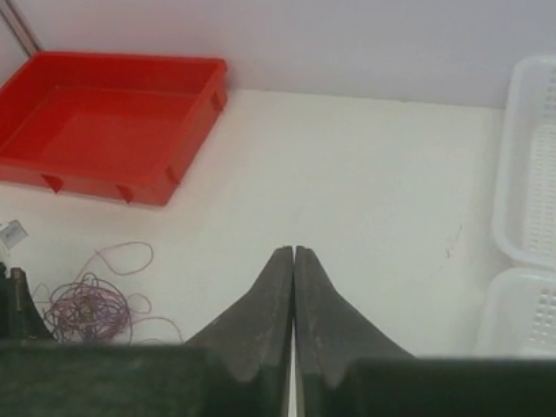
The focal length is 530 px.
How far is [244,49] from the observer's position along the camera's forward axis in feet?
3.024

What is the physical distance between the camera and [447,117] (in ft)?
2.789

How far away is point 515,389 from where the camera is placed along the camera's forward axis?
32mm

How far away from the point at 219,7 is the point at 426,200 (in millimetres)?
458

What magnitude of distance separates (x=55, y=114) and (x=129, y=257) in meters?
0.437

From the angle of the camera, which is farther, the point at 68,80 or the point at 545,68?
the point at 68,80

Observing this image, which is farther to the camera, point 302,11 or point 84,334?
point 302,11

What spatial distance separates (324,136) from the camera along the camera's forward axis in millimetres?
873

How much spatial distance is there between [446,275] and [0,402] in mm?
684

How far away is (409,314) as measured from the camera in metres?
0.647

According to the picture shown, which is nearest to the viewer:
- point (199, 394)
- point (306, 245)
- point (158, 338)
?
point (199, 394)

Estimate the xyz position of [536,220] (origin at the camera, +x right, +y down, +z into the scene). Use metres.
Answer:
(0.343, 0.015, 0.693)

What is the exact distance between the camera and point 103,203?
867mm

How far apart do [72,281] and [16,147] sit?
38.0cm

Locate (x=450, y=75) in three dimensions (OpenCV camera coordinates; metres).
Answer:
(0.272, -0.211, 0.820)

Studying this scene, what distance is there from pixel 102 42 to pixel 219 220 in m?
0.480

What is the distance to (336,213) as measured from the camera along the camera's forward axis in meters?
0.767

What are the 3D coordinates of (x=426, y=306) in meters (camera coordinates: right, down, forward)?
(0.183, 0.119, 0.650)

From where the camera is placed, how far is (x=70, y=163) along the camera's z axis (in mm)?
954

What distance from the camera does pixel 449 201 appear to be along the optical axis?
0.744 meters

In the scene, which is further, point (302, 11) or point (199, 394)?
point (302, 11)

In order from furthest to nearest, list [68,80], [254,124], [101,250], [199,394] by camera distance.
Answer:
1. [68,80]
2. [254,124]
3. [101,250]
4. [199,394]

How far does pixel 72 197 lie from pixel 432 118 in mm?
606
